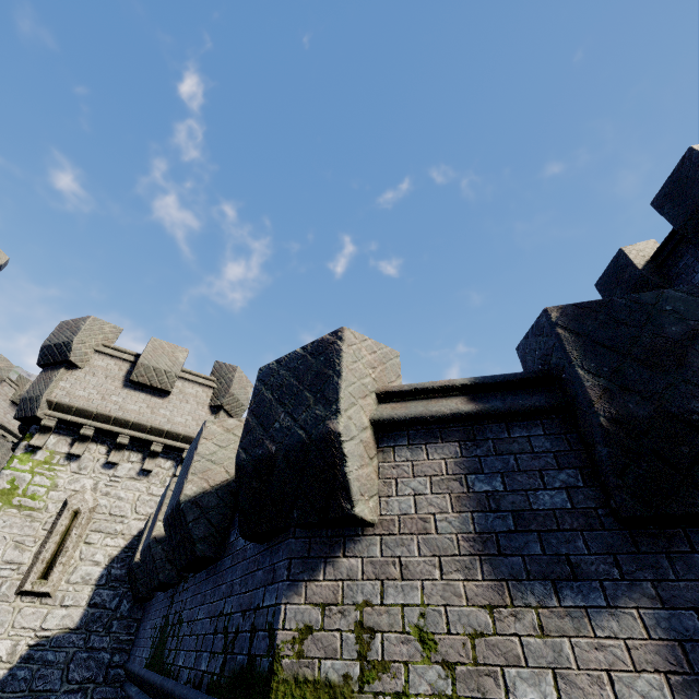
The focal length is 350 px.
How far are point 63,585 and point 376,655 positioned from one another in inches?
421

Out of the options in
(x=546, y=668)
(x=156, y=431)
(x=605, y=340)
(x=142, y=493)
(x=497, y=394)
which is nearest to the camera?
(x=546, y=668)

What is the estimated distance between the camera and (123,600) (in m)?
9.32

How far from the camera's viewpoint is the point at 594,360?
2.88 m

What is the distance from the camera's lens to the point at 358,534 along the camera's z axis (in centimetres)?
284

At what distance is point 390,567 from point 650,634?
160cm

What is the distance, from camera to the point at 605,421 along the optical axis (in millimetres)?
2570

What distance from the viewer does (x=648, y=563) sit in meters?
2.33

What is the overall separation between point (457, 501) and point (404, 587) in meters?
0.74

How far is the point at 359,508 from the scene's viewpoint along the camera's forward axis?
274cm

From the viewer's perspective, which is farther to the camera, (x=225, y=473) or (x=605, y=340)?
(x=225, y=473)

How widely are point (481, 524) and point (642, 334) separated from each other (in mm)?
2079

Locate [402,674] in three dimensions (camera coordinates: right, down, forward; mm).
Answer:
(341, 2090, 2248)

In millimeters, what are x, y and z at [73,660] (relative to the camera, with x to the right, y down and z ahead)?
(-6553, 7383, 8305)

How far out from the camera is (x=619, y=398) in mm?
2635

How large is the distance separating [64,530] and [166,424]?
3.68 m

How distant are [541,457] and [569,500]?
0.37 m

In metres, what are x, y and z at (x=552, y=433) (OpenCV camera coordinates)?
(1.75, 0.72, 3.02)

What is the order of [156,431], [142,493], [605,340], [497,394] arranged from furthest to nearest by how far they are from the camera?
[156,431] > [142,493] > [497,394] > [605,340]

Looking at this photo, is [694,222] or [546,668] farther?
[694,222]

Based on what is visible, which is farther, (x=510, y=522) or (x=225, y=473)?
(x=225, y=473)

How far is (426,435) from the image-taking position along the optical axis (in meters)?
3.27

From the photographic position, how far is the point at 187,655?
14.1 feet
